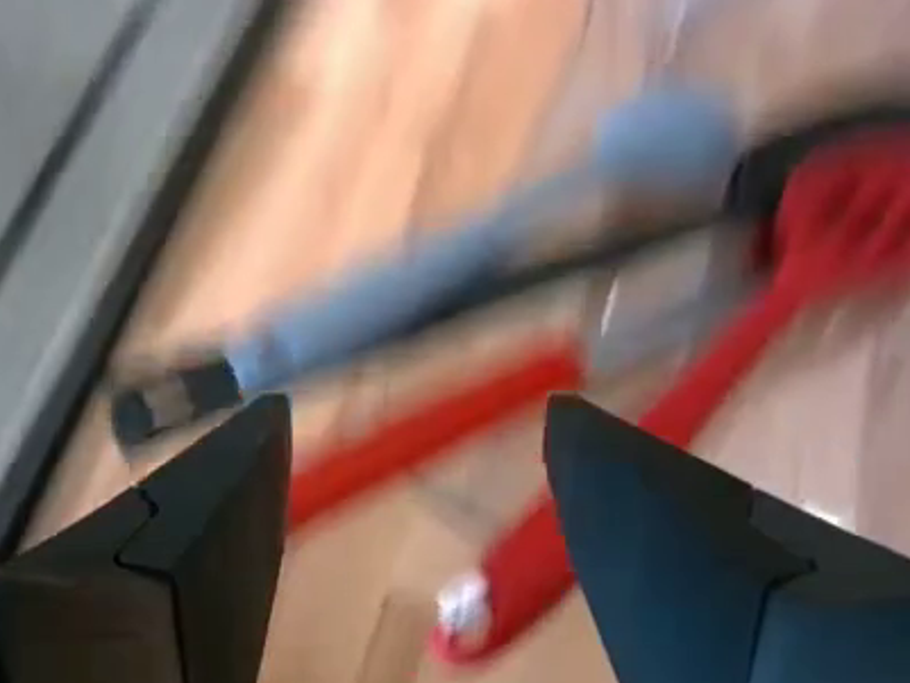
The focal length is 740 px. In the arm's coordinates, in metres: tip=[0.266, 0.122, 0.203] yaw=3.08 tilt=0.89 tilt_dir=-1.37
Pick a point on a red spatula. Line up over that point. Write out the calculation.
Red spatula: at (414, 439)
Spot straight below the gripper: (554, 594)
Error right in the picture ≈ -0.025 m
Error up in the picture ≈ 0.030 m
Picture right, in the arm's axes = (cos(yaw), sin(yaw)) = (cos(3.08), sin(3.08)) = (-0.998, 0.062)
Picture up, in the arm's axes = (-sin(yaw), cos(yaw)) = (-0.062, -0.998)
Move = error right · picture right + error up · picture up = -0.025 · (-0.998, 0.062) + 0.030 · (-0.062, -0.998) = (0.023, -0.031) m
Target = tip + move = (0.266, 0.122) + (0.023, -0.031) = (0.289, 0.091) m
Length of the move = √(0.023² + (-0.031)²) = 0.039 m
Lined up before the move (within 0.02 m)? 0.039 ≥ 0.02, so no
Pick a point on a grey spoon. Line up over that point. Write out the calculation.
Grey spoon: at (461, 271)
Spot straight below the gripper: (554, 594)
Error right in the picture ≈ -0.010 m
Error up in the picture ≈ 0.092 m
Picture right, in the arm's axes = (cos(yaw), sin(yaw)) = (cos(3.08), sin(3.08)) = (-0.998, 0.062)
Picture up, in the arm's axes = (-sin(yaw), cos(yaw)) = (-0.062, -0.998)
Move = error right · picture right + error up · picture up = -0.010 · (-0.998, 0.062) + 0.092 · (-0.062, -0.998) = (0.004, -0.092) m
Target = tip + move = (0.266, 0.122) + (0.004, -0.092) = (0.270, 0.030) m
Length of the move = √(0.004² + (-0.092)²) = 0.092 m
Lined up before the move (within 0.02 m)? 0.092 ≥ 0.02, so no
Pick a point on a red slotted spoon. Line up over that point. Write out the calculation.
Red slotted spoon: at (858, 200)
Spot straight below the gripper: (554, 594)
Error right in the picture ≈ 0.134 m
Error up in the picture ≈ 0.128 m
Picture right, in the arm's axes = (cos(yaw), sin(yaw)) = (cos(3.08), sin(3.08)) = (-0.998, 0.062)
Picture up, in the arm's axes = (-sin(yaw), cos(yaw)) = (-0.062, -0.998)
Move = error right · picture right + error up · picture up = 0.134 · (-0.998, 0.062) + 0.128 · (-0.062, -0.998) = (-0.142, -0.119) m
Target = tip + move = (0.266, 0.122) + (-0.142, -0.119) = (0.124, 0.003) m
Length of the move = √((-0.142)² + (-0.119)²) = 0.185 m
Lined up before the move (within 0.02 m)? 0.185 ≥ 0.02, so no
